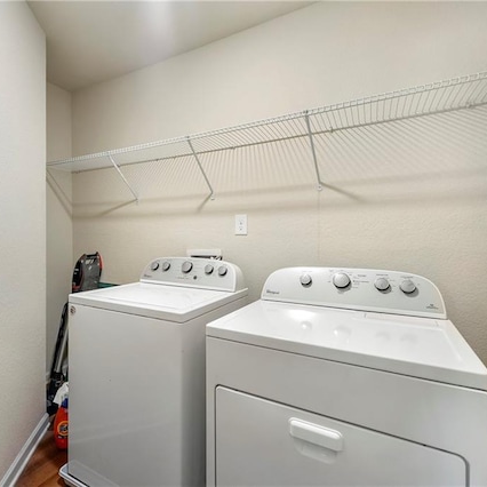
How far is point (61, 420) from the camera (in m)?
1.678
